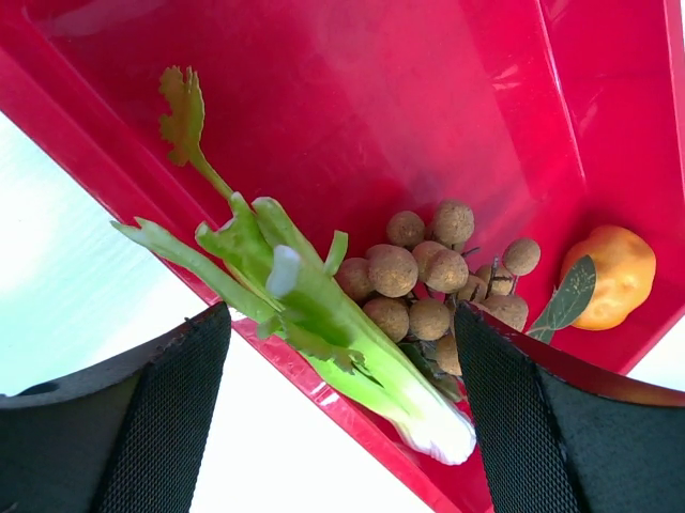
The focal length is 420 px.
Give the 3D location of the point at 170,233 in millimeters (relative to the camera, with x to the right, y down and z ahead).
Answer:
(-63, -6, 148)

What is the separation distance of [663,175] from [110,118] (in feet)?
1.143

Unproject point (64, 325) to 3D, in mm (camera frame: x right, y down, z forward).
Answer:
(-148, 39, 215)

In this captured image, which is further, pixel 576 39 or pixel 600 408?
pixel 576 39

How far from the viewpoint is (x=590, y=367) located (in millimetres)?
85

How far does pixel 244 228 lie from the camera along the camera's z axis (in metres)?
0.164

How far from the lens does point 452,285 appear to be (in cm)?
22.1

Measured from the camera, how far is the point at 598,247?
0.335 metres

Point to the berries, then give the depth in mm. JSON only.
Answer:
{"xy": [447, 269], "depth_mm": 218}

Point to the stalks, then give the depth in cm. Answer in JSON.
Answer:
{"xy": [320, 321], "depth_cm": 15.4}

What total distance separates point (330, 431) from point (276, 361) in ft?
0.510

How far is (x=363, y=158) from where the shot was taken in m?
0.260

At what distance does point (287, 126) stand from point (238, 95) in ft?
0.101

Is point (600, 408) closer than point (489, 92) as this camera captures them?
Yes

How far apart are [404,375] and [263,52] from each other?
0.610ft

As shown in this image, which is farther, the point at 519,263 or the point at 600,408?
the point at 519,263

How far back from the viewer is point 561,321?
26.7 cm

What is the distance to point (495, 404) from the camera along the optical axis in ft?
0.355

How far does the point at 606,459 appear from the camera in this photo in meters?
0.062
